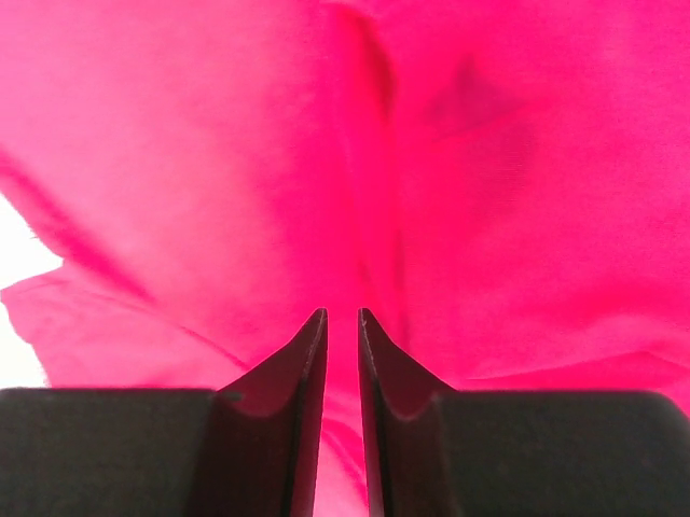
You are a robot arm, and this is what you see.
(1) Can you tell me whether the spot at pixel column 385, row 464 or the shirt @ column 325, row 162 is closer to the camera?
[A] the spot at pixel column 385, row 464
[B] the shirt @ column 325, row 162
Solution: [A] the spot at pixel column 385, row 464
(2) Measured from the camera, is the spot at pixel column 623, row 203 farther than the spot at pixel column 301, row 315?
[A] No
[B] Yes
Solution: [A] No
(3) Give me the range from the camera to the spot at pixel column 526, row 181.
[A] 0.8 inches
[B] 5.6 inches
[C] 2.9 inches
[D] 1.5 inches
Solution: [B] 5.6 inches
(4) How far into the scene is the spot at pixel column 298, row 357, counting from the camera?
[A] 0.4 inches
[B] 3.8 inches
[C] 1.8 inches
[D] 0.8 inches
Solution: [B] 3.8 inches
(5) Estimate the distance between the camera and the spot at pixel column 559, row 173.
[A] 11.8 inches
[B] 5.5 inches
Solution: [B] 5.5 inches
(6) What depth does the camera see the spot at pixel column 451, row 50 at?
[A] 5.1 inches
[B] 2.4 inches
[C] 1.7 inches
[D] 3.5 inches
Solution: [A] 5.1 inches
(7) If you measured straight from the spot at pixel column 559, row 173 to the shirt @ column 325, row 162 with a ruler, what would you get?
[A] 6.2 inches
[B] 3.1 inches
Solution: [B] 3.1 inches
